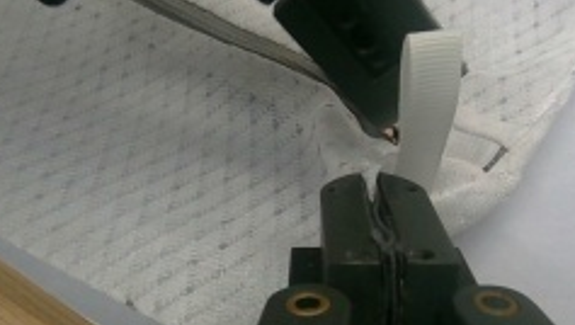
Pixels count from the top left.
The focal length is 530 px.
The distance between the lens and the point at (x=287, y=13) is 100 mm.
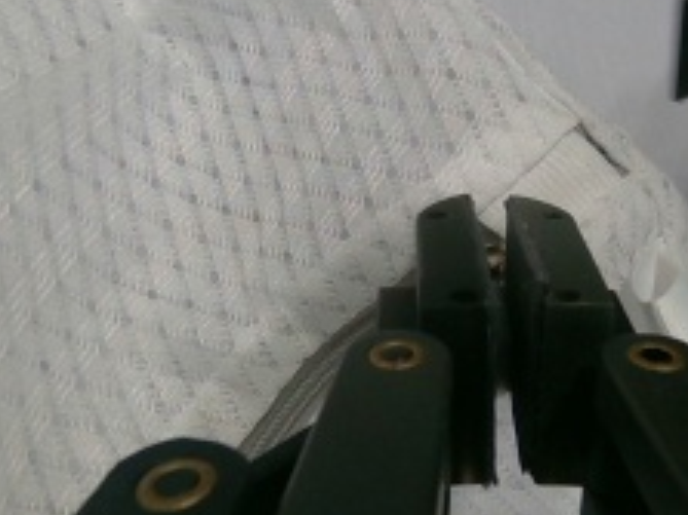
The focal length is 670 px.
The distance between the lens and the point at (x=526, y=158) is 127 mm.
